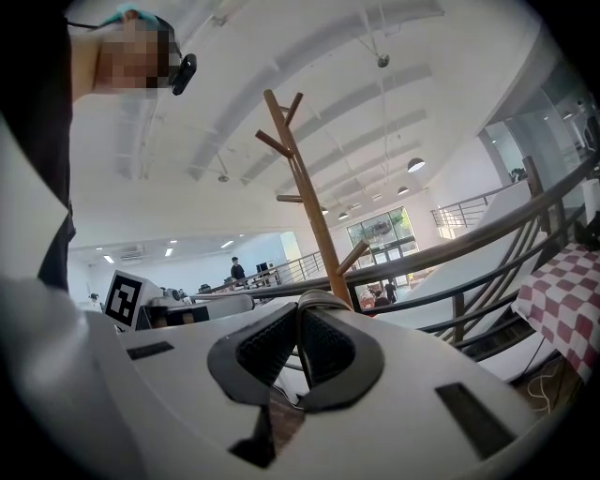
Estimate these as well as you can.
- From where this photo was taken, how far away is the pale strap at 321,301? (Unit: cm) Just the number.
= 10.2
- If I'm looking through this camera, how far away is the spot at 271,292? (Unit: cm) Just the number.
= 98.5
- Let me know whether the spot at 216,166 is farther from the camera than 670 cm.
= no
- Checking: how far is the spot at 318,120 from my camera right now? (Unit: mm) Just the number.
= 2671
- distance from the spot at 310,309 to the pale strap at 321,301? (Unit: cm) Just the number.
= 1.0
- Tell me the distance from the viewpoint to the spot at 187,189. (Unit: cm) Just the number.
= 298.5
